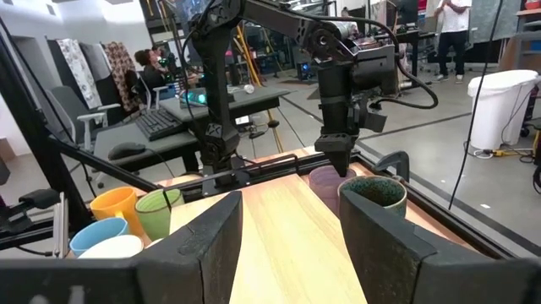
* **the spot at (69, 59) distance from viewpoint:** 3.5 metres.
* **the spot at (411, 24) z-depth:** 4.2 metres.
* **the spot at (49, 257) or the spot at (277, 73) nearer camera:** The spot at (49, 257).
